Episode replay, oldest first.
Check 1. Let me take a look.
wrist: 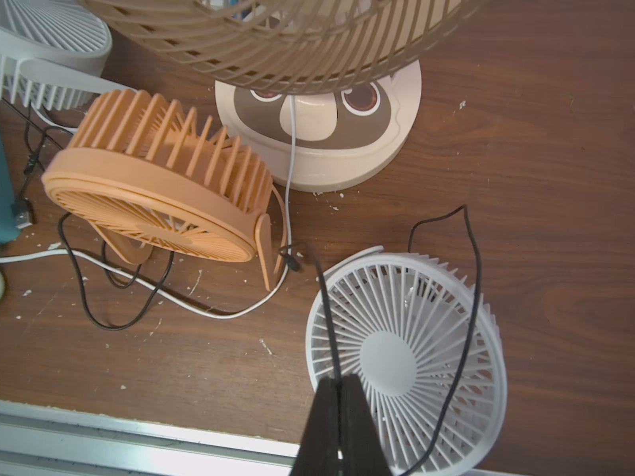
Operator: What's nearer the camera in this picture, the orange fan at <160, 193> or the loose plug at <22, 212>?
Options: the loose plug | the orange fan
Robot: the orange fan
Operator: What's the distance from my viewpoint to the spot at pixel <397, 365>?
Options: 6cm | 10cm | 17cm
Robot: 17cm
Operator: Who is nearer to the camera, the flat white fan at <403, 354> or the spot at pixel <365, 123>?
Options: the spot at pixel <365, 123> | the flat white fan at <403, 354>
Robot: the flat white fan at <403, 354>
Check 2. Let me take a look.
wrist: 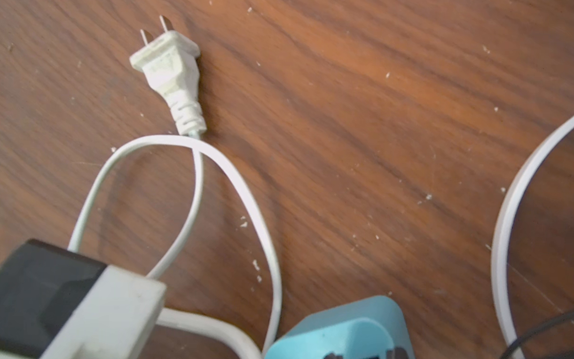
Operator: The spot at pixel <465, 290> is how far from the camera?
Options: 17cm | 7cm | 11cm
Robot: 11cm
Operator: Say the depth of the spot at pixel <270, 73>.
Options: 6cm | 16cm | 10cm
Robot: 16cm
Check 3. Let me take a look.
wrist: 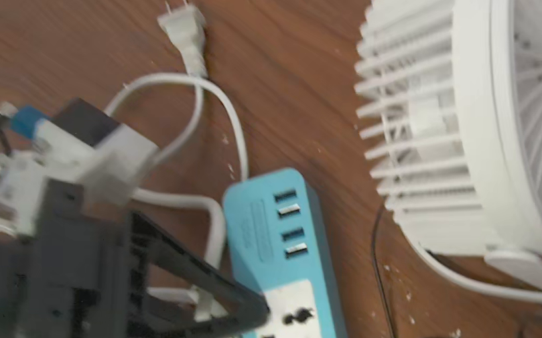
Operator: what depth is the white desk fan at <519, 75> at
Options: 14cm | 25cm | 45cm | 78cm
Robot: 14cm
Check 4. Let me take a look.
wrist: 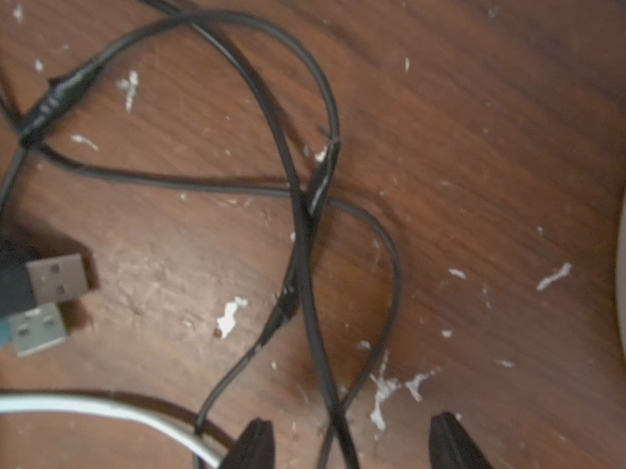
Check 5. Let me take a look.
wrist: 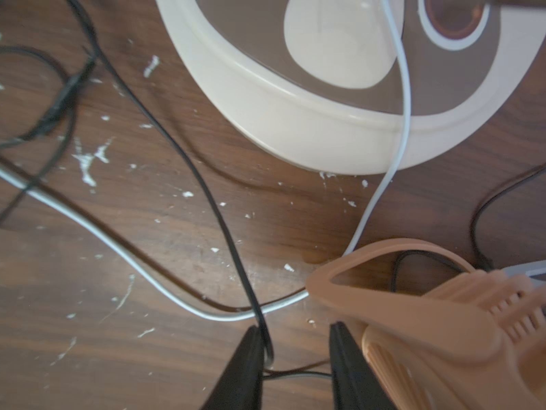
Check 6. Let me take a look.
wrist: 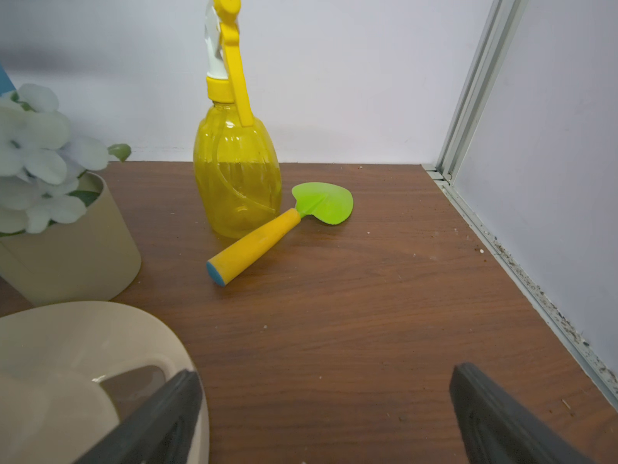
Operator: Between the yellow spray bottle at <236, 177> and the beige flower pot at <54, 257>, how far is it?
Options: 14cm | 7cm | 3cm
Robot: 14cm
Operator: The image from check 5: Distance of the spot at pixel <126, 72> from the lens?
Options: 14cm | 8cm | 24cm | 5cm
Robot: 14cm
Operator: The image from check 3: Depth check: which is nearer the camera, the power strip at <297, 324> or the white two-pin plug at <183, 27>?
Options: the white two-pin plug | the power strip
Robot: the power strip
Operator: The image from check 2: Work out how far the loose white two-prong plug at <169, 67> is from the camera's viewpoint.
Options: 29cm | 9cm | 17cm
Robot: 17cm
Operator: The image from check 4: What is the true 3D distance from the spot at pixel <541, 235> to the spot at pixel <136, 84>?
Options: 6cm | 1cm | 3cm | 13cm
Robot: 13cm
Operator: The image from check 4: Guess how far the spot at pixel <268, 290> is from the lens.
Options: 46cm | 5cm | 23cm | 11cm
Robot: 11cm
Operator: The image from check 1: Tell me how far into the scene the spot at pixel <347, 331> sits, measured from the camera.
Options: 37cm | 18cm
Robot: 18cm
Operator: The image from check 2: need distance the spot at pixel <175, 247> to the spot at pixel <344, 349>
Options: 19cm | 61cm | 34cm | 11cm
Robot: 11cm
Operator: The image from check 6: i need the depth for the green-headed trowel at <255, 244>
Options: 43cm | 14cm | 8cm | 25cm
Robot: 25cm
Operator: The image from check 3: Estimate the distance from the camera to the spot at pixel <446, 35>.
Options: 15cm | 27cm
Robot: 15cm
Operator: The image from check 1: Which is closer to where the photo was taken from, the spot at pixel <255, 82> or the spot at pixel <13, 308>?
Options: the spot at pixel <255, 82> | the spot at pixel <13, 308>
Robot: the spot at pixel <255, 82>
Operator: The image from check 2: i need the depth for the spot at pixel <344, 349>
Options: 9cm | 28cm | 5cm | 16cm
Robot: 9cm
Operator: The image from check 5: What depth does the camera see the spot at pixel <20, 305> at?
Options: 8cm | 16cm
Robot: 16cm
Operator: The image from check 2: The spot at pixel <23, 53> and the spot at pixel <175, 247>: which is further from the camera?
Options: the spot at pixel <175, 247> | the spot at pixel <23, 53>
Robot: the spot at pixel <23, 53>
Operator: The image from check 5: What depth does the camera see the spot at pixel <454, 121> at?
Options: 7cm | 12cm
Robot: 12cm
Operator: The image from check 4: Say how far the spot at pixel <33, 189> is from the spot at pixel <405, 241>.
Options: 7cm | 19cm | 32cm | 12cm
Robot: 12cm
